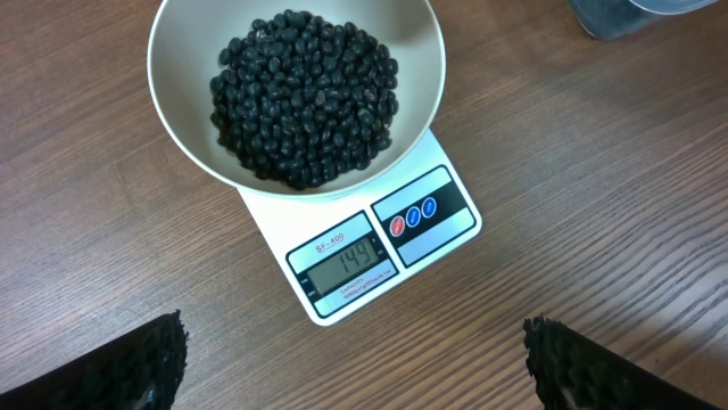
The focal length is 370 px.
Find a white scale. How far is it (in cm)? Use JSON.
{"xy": [353, 243], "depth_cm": 27.6}
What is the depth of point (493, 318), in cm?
29.5
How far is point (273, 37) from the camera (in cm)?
26.2
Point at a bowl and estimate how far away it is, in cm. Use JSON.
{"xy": [196, 27], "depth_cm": 23.2}
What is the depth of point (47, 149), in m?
0.289
